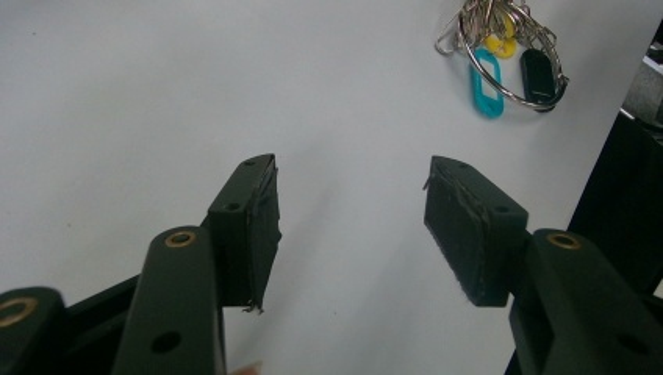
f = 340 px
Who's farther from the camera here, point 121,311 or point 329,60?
Point 329,60
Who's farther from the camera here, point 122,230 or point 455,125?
Point 455,125
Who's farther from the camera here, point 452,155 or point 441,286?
Point 452,155
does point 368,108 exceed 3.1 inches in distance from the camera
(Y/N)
Y
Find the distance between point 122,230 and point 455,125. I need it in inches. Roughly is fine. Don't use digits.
Seven inches
